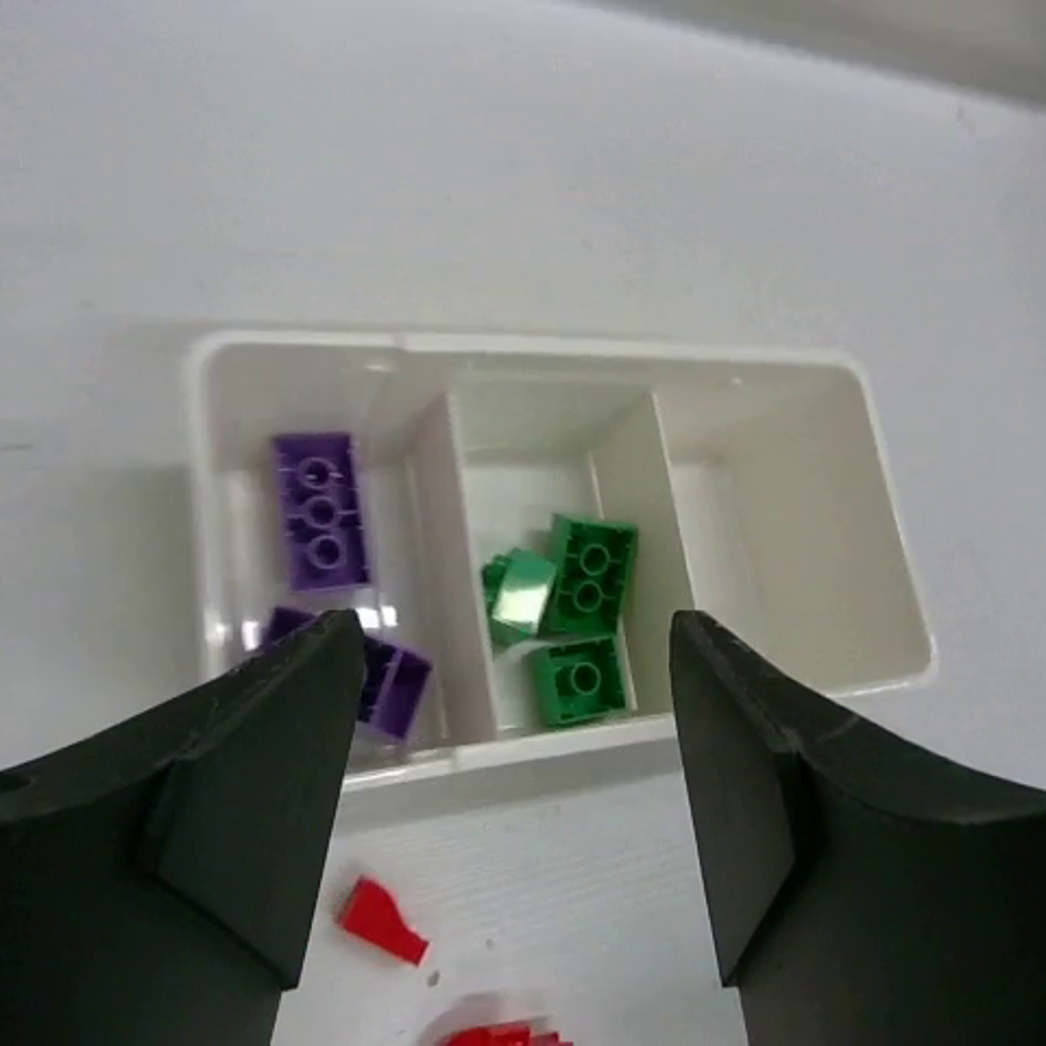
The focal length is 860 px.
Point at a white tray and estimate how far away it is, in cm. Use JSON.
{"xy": [742, 458], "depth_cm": 42.0}
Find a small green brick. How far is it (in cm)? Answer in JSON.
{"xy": [578, 674], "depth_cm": 35.1}
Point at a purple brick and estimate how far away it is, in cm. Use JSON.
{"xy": [317, 467], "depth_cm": 33.5}
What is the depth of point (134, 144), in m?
0.364
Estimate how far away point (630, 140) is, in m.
0.477
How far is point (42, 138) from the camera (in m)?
0.350
